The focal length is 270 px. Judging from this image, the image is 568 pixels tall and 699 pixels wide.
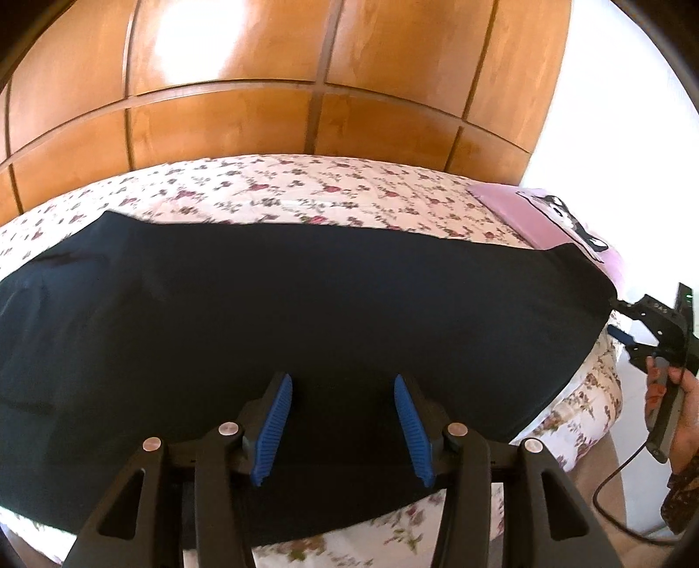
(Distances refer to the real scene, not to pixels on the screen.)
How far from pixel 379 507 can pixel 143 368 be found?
0.14m

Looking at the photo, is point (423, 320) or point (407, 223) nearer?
point (423, 320)

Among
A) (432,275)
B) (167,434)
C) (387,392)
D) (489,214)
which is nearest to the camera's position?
(167,434)

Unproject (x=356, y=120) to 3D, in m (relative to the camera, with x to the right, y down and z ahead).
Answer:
(0.028, -0.397, 0.479)

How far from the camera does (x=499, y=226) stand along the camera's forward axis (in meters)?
0.42

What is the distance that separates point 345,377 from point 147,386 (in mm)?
104

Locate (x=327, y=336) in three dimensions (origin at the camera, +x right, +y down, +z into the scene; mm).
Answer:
(-9, 17, 146)

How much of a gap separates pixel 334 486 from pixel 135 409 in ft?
0.34

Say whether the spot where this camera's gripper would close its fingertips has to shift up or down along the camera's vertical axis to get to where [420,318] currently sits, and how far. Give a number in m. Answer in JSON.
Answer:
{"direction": "up", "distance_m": 0.027}

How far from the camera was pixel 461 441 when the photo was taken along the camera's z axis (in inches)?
2.64

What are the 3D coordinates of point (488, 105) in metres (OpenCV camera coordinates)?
(0.399, -0.551, 0.504)

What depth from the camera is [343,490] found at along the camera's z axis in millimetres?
100

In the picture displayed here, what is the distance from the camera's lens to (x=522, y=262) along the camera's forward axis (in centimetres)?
26.2

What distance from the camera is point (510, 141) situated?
23.97 inches

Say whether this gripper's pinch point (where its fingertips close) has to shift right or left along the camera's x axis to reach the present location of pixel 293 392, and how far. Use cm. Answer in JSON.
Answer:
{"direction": "left", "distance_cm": 2.3}

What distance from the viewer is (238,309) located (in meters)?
0.14

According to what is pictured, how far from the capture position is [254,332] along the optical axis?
0.14m

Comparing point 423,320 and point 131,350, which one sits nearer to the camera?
point 131,350

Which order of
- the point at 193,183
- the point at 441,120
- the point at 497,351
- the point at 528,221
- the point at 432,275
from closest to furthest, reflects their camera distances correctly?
the point at 497,351 → the point at 432,275 → the point at 193,183 → the point at 528,221 → the point at 441,120

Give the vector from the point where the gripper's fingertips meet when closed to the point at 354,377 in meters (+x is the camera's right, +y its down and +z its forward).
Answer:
(0.006, 0.001, 0.003)

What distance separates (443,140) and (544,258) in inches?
17.95

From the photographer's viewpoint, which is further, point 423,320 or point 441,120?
point 441,120

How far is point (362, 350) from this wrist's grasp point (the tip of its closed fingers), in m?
0.02

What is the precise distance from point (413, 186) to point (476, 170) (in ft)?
1.33

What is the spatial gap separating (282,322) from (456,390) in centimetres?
10.8

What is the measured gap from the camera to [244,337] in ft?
0.44

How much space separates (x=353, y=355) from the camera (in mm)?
142
